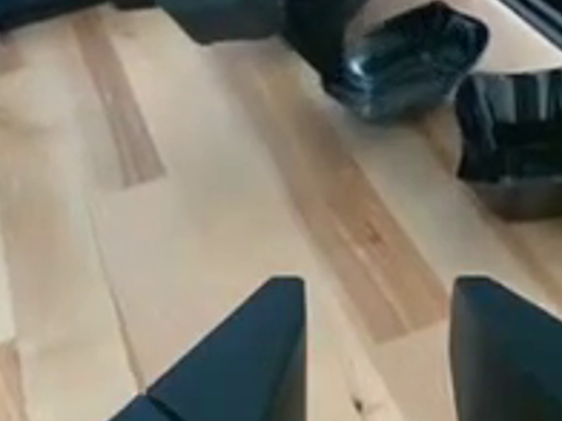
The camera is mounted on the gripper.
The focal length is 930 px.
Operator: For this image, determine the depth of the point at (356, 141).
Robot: 47.9 centimeters
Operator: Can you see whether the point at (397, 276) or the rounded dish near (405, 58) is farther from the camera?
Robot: the rounded dish near (405, 58)
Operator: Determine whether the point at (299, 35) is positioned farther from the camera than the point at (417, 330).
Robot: yes
